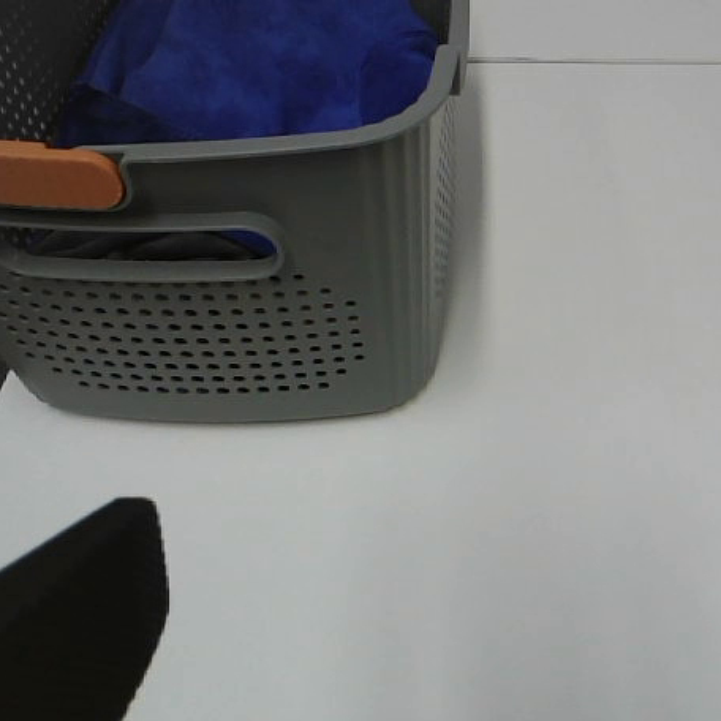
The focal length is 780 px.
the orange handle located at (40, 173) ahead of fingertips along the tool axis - 7.3 inches
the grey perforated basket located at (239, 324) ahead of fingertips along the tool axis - 9.4 inches
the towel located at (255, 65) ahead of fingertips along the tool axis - 16.6 inches
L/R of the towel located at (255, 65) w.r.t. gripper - Left
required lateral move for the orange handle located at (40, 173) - Left
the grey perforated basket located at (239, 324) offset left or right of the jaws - Left by 4.1 inches
